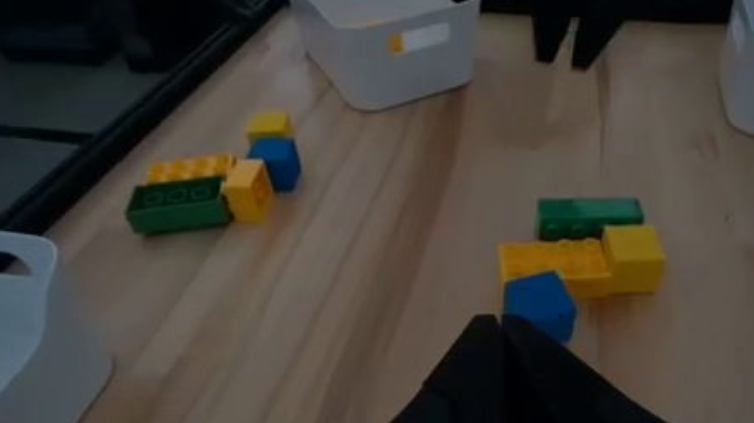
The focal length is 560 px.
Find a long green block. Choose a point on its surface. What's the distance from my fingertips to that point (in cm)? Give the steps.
Where the fingertips would meet: pixel (504, 346), depth ≈ 11.0 cm
Long green block: pixel (177, 206), depth ≈ 37.4 cm
Ahead = object depth - fingertip depth = 37.4 - 11.0 = 26.4 cm
Right of the fingertips ≈ -19.6 cm
Down from the fingertips ≈ -4.8 cm
Total distance = sqrt(ahead^2 + right^2 + down^2) = sqrt(26.4^2 + (-19.6)^2 + (-4.8)^2) = 33.2 cm
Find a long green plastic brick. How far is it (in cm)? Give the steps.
Pixel: (573, 218)
Edge pixels: (536, 220), (643, 217)
Size in pixels = sqrt((643 - 536)^2 + (220 - 217)^2) = 107 px
True size ≈ 6.5 cm
Distance from the camera = focal length * true size / size in pixels = 560 * 6.5 / 107 = 34.0 cm
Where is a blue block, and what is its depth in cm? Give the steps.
Pixel: (538, 302)
Edge pixels: (509, 282), (574, 316)
Size in pixels = sqrt((574 - 509)^2 + (316 - 282)^2) = 73 px
True size ≈ 3.9 cm
Distance from the camera = focal length * true size / size in pixels = 560 * 3.9 / 73 = 29.9 cm
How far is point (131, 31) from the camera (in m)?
2.401
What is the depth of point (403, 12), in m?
0.584
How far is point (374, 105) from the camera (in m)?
0.490
